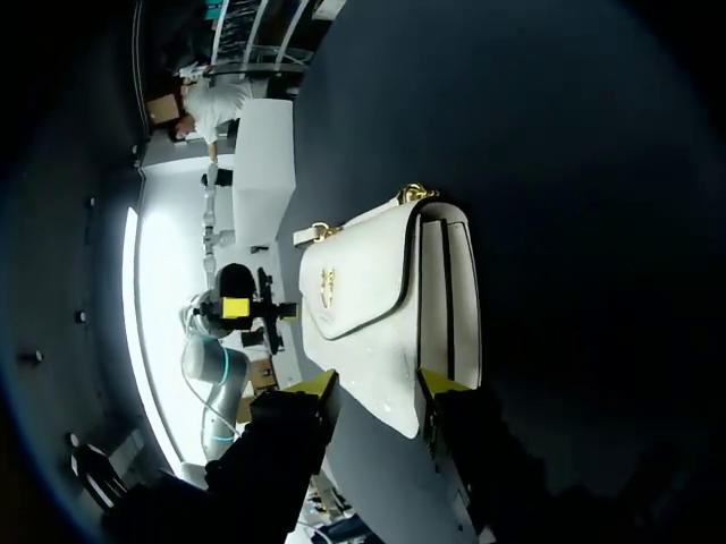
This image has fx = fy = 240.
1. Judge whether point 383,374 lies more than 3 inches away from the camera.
yes
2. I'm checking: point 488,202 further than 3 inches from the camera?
yes
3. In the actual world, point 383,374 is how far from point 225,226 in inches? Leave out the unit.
125.5
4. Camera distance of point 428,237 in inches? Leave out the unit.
5.2
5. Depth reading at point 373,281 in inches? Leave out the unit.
5.4
